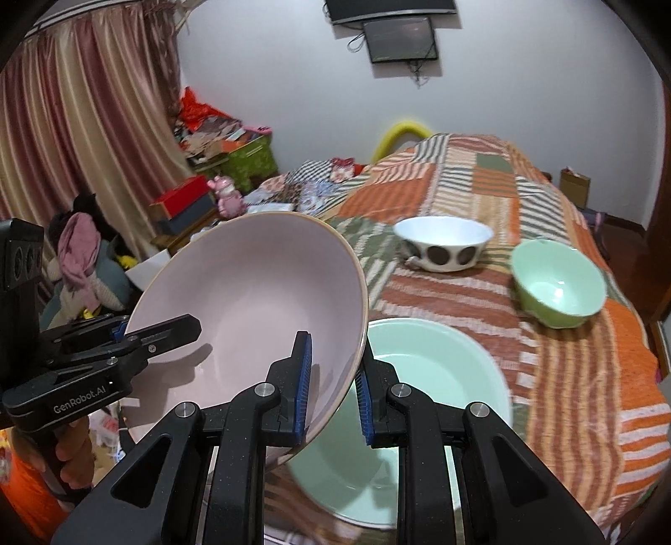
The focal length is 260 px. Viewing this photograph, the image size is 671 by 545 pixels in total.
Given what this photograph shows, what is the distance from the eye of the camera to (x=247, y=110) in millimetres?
1610

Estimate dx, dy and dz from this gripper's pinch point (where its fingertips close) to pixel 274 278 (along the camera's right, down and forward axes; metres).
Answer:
(-0.037, -0.036, 0.041)

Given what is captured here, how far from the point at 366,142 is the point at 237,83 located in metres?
1.10

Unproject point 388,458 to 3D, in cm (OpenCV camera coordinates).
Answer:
(5.0, 14.6, 17.0)

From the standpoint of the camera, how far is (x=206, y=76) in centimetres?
144.2

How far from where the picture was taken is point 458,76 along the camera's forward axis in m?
1.00

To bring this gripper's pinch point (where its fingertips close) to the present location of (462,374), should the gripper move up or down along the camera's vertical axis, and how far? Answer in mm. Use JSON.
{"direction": "down", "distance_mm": 49}

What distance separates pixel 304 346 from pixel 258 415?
1.66 inches

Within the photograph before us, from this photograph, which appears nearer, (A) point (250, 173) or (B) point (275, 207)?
(B) point (275, 207)

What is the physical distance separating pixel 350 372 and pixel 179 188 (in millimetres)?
1250

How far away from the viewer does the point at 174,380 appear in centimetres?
14.0

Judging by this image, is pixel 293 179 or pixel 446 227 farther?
pixel 293 179

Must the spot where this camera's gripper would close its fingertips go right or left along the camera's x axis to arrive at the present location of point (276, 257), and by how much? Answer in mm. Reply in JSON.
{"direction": "left", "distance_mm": 35}

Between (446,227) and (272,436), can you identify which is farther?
(446,227)

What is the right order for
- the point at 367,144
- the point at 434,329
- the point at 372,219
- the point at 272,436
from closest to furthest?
1. the point at 272,436
2. the point at 434,329
3. the point at 372,219
4. the point at 367,144

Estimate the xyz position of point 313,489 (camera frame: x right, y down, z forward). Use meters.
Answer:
(-0.010, 0.157, 0.145)

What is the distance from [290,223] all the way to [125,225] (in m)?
1.68

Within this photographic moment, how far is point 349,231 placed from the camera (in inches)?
18.59

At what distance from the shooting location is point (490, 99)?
3.340 feet

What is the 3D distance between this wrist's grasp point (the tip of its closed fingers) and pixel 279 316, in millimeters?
50

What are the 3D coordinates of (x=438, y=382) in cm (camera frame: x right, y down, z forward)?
(9.9, 9.4, 20.5)

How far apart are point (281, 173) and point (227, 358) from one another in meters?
2.00

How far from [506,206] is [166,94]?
2.31 meters

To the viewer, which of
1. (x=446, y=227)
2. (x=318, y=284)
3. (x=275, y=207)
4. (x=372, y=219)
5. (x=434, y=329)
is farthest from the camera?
(x=275, y=207)

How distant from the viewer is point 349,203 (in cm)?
55.3

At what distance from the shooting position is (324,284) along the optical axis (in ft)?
0.47

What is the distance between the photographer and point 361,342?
93mm
